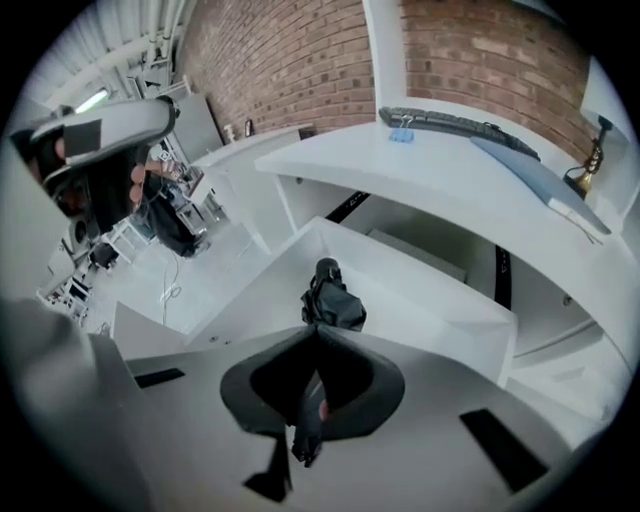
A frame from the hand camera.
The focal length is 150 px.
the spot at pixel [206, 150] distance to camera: 1381 millimeters
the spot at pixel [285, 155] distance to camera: 156 millimeters
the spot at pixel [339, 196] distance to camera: 317 millimeters
